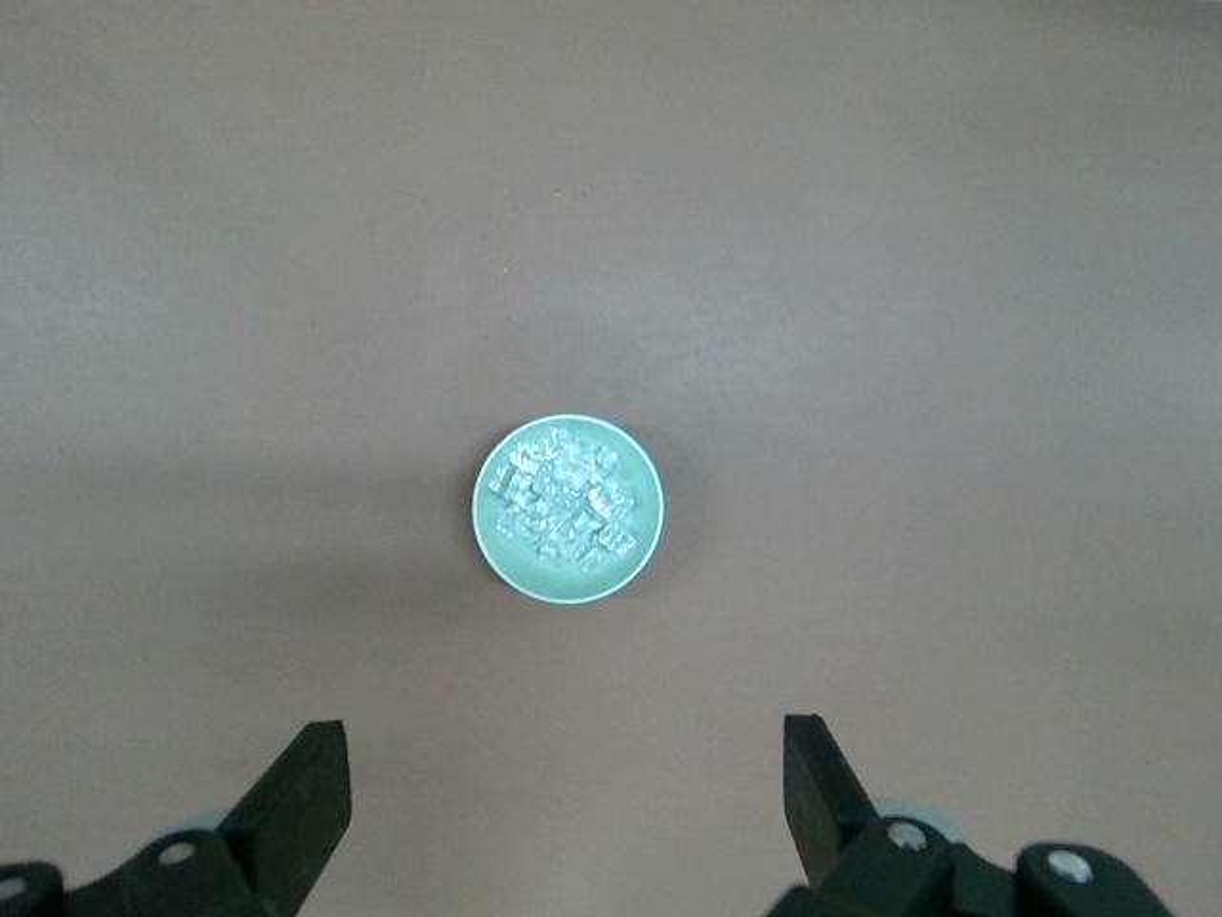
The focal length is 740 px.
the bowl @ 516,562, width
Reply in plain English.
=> The real-world width of the bowl @ 516,562 is close to 13.8 centimeters.
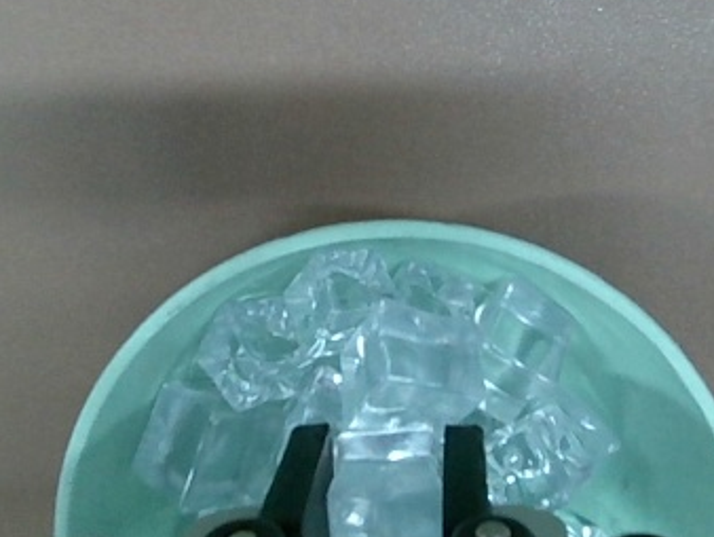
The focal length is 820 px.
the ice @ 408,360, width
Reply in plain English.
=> The real-world width of the ice @ 408,360 is close to 3.0 centimeters.
